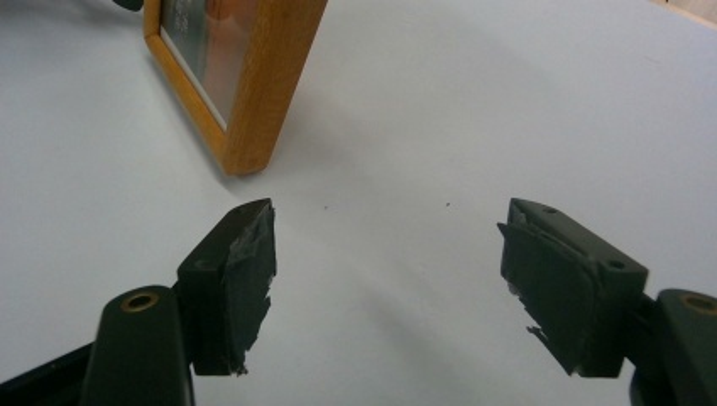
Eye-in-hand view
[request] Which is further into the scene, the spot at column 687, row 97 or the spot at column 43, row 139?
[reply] Looks like the spot at column 687, row 97.
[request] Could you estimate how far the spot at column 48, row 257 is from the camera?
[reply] Approximately 15.7 centimetres.
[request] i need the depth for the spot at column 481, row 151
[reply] Roughly 20.5 centimetres from the viewpoint.
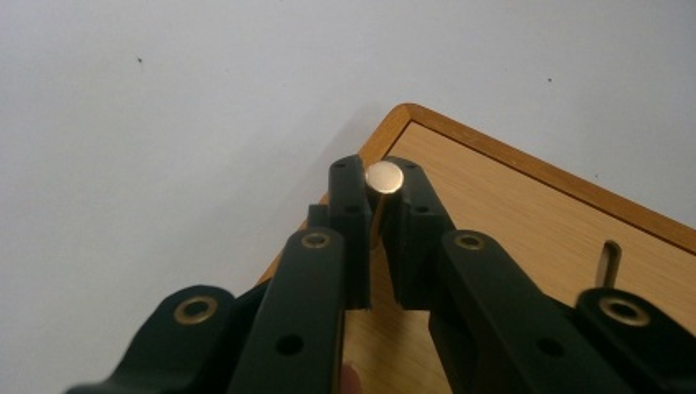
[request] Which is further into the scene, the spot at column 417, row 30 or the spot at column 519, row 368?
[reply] Looks like the spot at column 417, row 30.
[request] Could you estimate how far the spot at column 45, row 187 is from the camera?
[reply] Approximately 11.2 centimetres.
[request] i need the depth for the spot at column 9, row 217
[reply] Roughly 10.6 centimetres from the viewpoint.
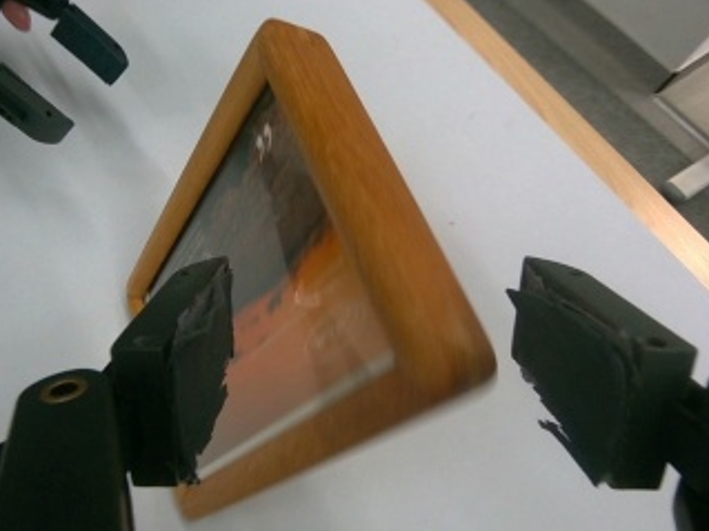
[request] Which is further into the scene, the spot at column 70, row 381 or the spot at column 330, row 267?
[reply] Looks like the spot at column 330, row 267.
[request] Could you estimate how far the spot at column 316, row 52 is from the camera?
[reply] Approximately 14.5 centimetres.
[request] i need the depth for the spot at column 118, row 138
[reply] Roughly 29.9 centimetres from the viewpoint.
